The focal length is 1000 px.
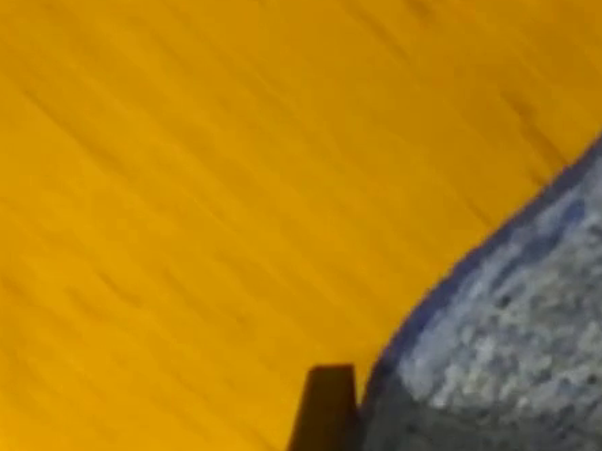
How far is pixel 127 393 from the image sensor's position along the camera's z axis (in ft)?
0.638

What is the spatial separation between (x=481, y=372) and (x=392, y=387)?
0.013 m

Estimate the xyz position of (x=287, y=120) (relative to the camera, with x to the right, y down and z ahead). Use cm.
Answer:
(-0.2, -1.7, 16.8)

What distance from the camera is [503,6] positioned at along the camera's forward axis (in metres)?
0.155

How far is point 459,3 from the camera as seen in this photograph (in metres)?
0.156

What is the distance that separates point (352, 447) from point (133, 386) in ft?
0.229

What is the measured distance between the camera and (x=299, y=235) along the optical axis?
0.176m

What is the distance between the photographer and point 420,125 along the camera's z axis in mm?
164

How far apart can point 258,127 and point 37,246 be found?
47mm

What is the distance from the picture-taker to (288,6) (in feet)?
0.528

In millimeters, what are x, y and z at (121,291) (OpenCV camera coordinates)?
(-32, 12, 186)

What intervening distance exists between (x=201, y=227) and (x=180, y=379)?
3.2 centimetres

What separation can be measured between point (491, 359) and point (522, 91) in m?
0.045

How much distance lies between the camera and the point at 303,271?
17.9cm

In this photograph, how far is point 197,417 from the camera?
0.637ft

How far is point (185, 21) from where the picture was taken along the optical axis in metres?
0.165

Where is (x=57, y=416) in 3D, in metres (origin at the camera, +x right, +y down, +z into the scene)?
(-0.046, 0.037, 0.199)
